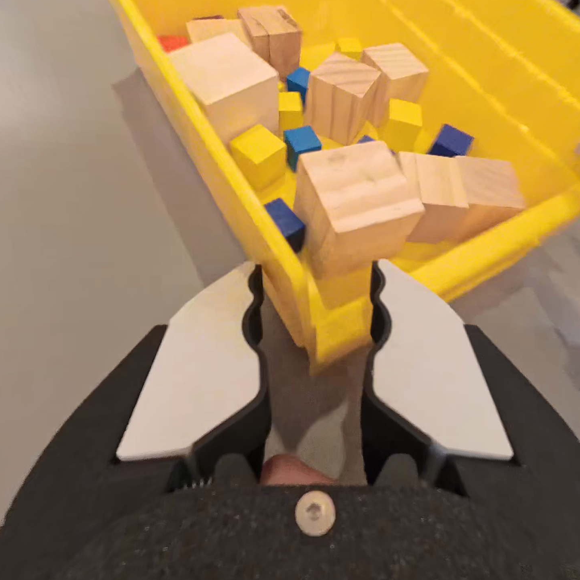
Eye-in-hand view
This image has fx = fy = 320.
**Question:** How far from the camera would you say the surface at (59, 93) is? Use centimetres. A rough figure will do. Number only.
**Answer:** 25

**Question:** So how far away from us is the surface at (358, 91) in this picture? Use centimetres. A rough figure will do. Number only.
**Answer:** 21

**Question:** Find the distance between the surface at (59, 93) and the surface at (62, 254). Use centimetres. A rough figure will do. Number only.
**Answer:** 14

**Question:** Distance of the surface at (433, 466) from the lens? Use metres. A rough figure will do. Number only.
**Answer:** 0.06

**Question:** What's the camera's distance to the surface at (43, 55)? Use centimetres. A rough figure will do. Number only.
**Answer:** 27

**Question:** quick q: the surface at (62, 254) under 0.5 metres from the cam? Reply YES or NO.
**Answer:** YES

